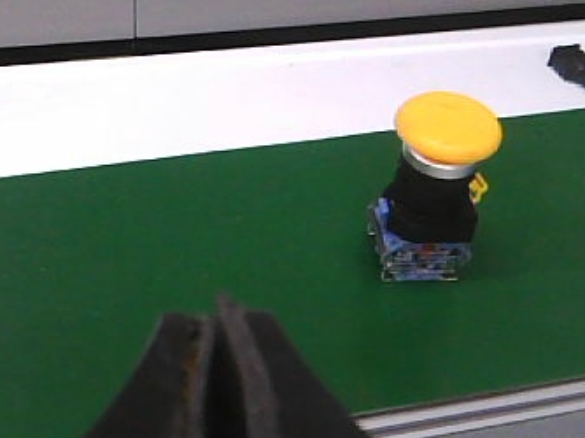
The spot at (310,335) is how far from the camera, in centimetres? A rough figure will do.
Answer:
Maybe 34 cm.
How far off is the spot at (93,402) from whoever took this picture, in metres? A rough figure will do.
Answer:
The depth is 0.31 m.
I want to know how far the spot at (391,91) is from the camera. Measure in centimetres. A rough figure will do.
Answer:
The spot at (391,91) sits about 57 cm away.
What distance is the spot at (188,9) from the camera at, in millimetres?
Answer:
Somewhere near 562 mm.
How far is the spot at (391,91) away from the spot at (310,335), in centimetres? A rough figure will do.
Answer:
Somewhere around 27 cm.
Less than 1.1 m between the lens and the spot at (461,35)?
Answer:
yes
